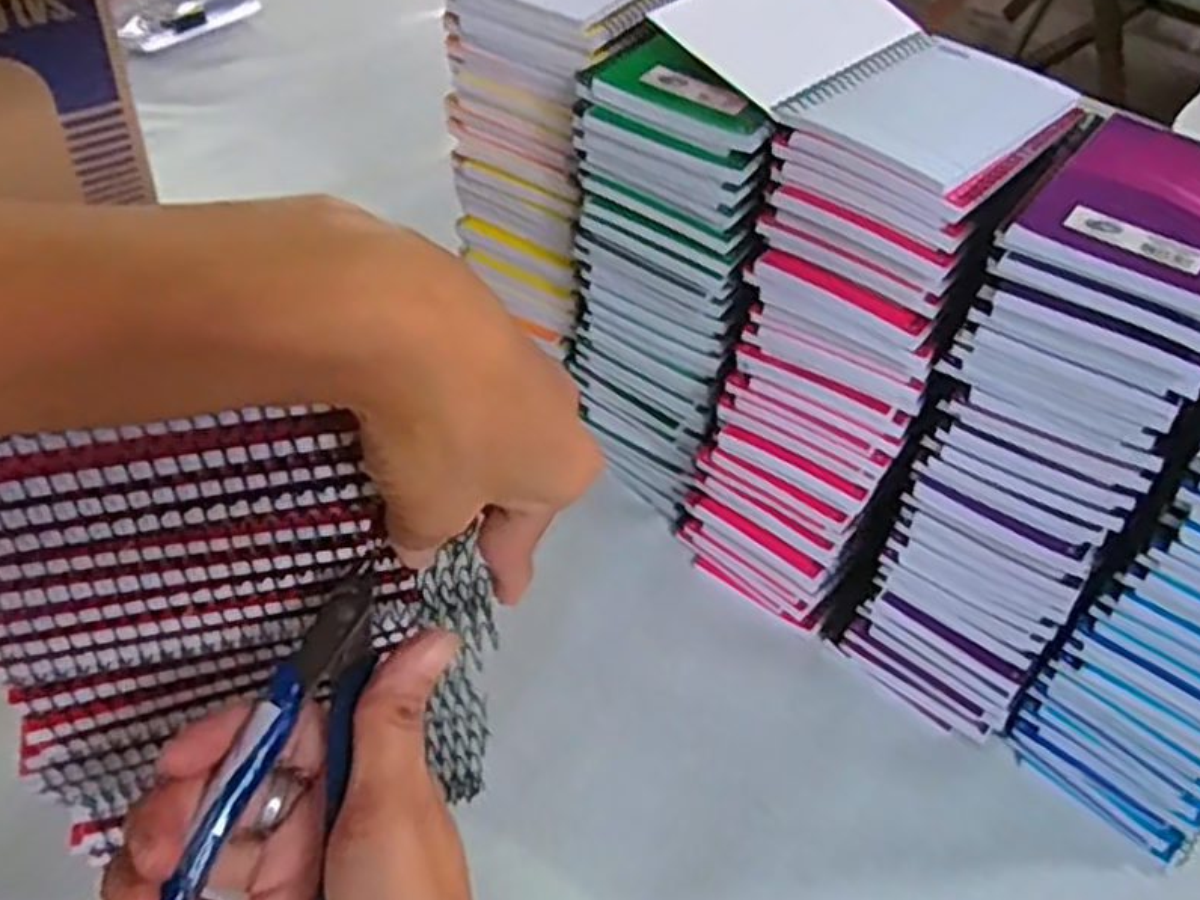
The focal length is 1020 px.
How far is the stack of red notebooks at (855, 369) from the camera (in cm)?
54.2
